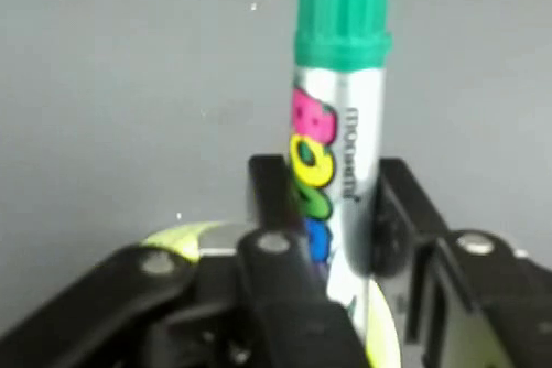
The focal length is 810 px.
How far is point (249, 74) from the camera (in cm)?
34.3
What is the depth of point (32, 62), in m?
0.33
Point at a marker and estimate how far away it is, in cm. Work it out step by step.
Pixel: (342, 14)
Opposite edges: (292, 102), (381, 109)
Apparent size = sqrt((381 - 292)^2 + (109 - 102)^2) = 89 px
Physical size ≈ 1.7 cm
Distance from the camera = focal length * physical size / apparent size = 810 * 1.7 / 89 = 15.5 cm
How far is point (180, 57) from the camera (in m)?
0.34
